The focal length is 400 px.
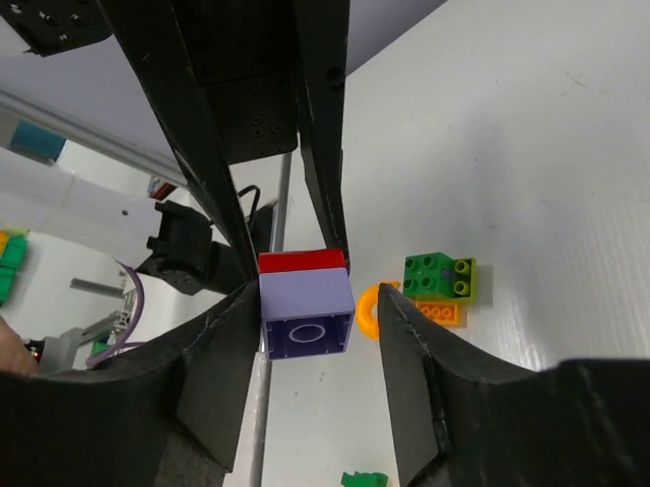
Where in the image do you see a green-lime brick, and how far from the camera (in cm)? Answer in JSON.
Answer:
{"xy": [438, 277], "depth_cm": 28.9}

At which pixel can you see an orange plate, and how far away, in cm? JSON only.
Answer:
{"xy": [440, 311], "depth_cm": 30.7}

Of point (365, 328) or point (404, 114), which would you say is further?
point (404, 114)

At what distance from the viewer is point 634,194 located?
0.816ft

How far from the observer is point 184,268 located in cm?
44.6

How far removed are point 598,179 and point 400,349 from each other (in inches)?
9.79

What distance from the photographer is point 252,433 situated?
17.03 inches

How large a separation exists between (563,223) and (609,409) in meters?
0.281

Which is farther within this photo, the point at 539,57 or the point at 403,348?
the point at 539,57

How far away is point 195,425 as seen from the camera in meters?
0.079

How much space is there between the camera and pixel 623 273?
23.9cm

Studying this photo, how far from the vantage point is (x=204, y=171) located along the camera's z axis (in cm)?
15.0

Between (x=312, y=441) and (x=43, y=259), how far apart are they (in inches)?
82.96

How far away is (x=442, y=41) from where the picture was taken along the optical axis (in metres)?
0.430

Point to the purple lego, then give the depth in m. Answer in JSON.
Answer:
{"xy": [304, 303], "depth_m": 0.135}

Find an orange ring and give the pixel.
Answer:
[368, 309]

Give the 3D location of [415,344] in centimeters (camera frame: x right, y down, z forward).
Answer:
(1.8, 2.3, 8.8)

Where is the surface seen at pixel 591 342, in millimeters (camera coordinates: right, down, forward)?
(156, 61, 239)

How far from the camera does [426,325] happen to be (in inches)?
3.95

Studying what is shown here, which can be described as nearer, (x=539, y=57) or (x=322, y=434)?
(x=539, y=57)

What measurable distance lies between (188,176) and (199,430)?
106 mm
